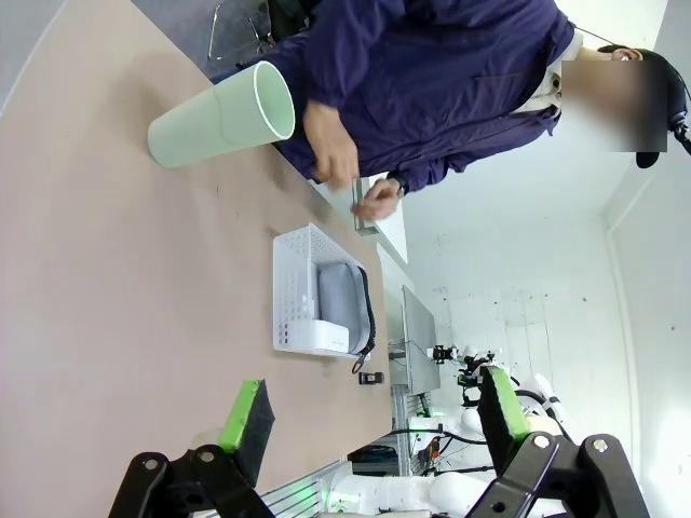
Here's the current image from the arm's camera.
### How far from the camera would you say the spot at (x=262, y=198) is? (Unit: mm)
642 mm.

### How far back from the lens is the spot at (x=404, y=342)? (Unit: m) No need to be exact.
2.01 m.

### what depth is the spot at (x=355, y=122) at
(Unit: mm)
720 mm.

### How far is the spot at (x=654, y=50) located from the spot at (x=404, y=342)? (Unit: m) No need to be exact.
2.66 m.

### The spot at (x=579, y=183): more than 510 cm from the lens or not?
No.

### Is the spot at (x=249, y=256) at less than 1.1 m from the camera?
Yes.

